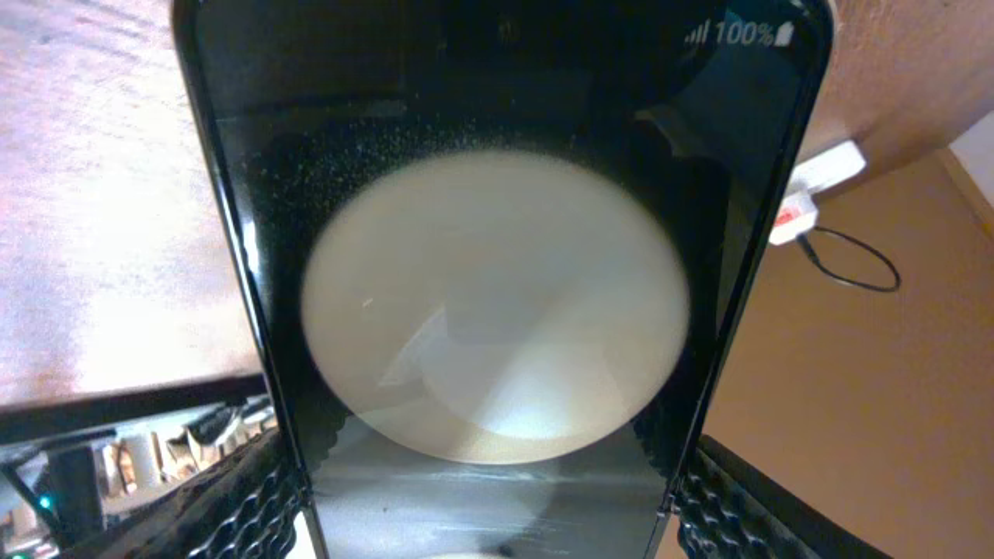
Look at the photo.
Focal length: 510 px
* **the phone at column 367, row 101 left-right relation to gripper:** Left.
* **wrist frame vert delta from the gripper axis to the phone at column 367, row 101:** 0.065 meters up.
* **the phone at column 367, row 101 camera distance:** 0.061 meters.
